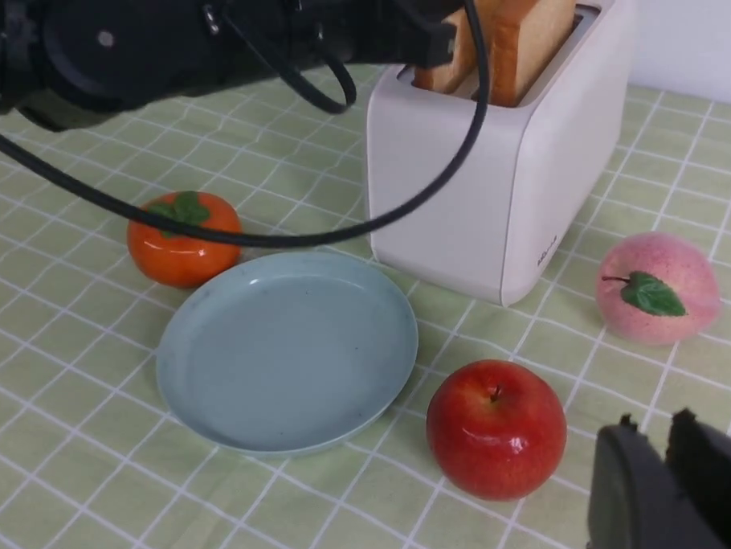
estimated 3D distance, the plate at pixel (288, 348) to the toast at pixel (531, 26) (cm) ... 27.2
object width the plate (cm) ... 18.6
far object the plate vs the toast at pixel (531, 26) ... plate
